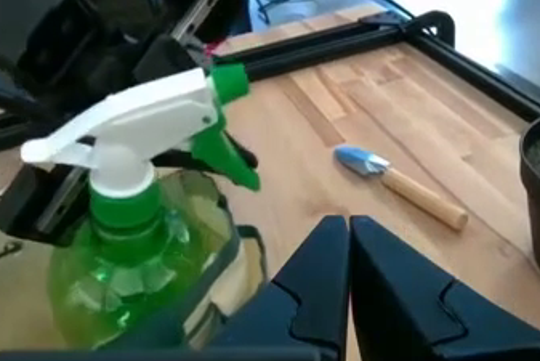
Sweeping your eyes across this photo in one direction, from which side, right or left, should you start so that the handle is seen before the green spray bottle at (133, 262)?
right
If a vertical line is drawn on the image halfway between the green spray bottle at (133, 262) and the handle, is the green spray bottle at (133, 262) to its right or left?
left
